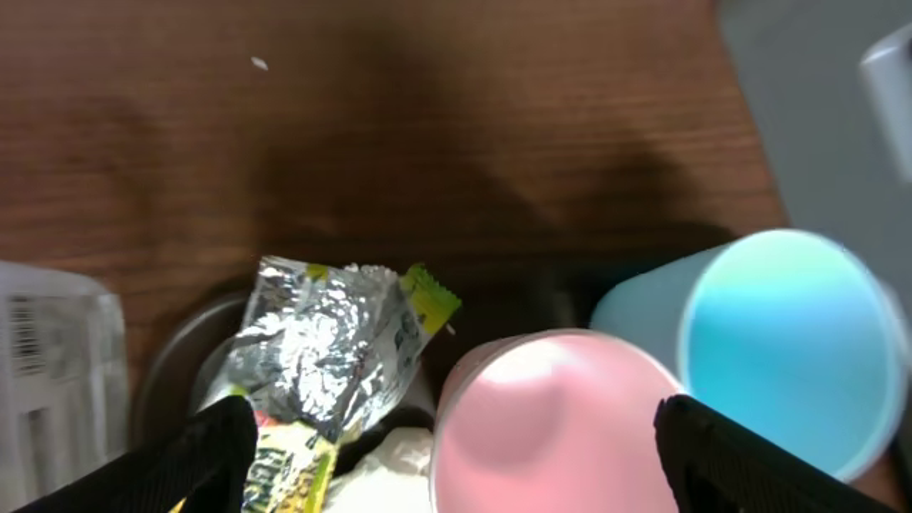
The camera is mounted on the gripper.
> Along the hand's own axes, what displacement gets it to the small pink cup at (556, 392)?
4.3 cm to the right, 6.8 cm down, 8.3 cm forward
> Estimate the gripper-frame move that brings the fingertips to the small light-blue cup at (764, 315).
11.4 cm to the right, 2.2 cm down, 7.3 cm forward
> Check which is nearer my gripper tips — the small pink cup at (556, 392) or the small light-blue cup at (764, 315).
Nearer: the small pink cup
